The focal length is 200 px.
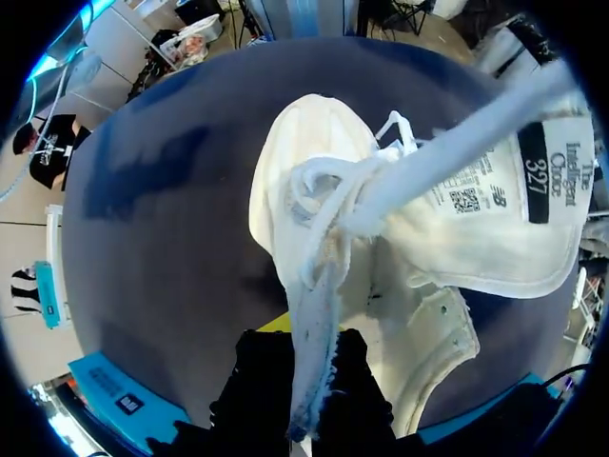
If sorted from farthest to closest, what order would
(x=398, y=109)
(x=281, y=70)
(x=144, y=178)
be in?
1. (x=144, y=178)
2. (x=281, y=70)
3. (x=398, y=109)

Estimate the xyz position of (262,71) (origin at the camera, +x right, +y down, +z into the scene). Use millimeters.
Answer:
(-57, -227, 211)

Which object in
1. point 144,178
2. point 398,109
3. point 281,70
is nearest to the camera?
point 398,109

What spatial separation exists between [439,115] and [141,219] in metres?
0.44

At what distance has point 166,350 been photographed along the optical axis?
219 millimetres

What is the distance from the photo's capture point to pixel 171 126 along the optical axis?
8.97 inches

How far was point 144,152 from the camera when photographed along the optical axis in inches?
9.23

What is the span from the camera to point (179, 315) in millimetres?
216

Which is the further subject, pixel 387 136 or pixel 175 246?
pixel 175 246

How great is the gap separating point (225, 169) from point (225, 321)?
0.575 ft

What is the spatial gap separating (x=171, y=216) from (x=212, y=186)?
0.07 meters

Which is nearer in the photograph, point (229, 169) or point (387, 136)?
point (387, 136)

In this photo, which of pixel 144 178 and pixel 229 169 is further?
pixel 144 178

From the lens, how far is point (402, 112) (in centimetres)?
18.7

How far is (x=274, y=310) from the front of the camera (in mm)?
199

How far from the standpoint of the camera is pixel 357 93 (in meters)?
0.19

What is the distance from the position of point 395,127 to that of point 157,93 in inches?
16.49

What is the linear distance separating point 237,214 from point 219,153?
0.267ft

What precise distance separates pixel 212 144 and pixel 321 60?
189 mm

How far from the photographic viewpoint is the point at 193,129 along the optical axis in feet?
0.72

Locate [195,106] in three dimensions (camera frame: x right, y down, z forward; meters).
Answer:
(-0.159, -0.189, 0.223)

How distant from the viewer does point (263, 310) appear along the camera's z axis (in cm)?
20.1

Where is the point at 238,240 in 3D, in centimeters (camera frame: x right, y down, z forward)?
(-6.8, 0.7, 20.6)
